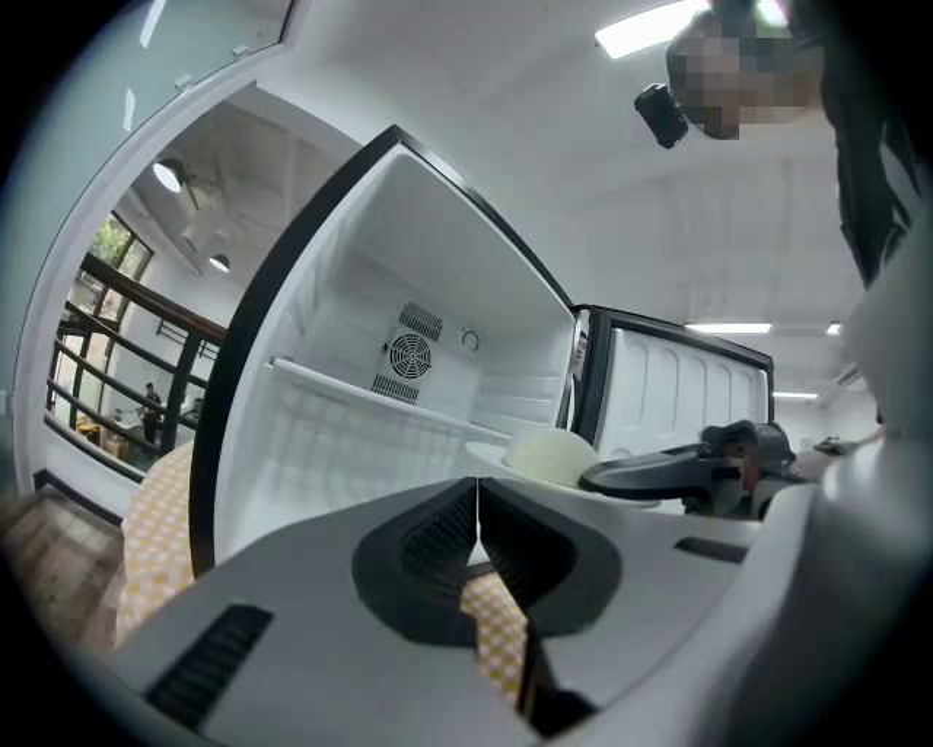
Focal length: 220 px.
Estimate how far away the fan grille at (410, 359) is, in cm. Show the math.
Physical size ~ 8.1 cm
Edge pixels: (410, 334), (410, 378)
Size in pixels = 378 - 334 = 44 px
Depth = focal length * physical size / size in pixels = 220 * 8.1 / 44 = 40.5 cm
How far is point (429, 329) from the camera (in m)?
0.42
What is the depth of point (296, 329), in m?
0.19
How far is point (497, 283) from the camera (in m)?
0.34
